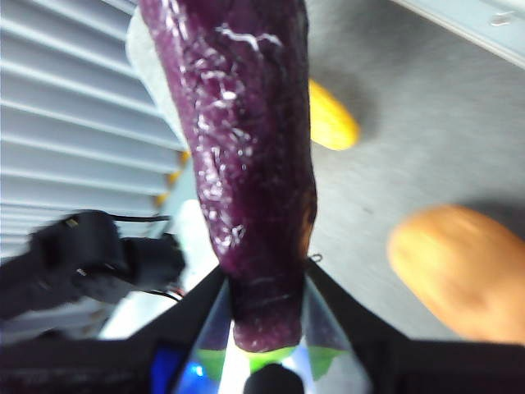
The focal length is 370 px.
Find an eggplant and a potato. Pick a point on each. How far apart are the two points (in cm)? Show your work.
Eggplant: at (247, 139), depth ~ 8.6 cm
Potato: at (459, 271), depth ~ 18.8 cm
Offset in the image plane ~ 11.4 cm
Depth offset = 18.8 - 8.6 = 10.2 cm
Distance = sqrt(offset in the image plane**2 + depth offset**2) = sqrt(11.4**2 + 10.2**2) = 15.3 cm
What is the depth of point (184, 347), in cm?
7.3
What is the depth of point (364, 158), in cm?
29.4
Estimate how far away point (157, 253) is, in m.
0.42
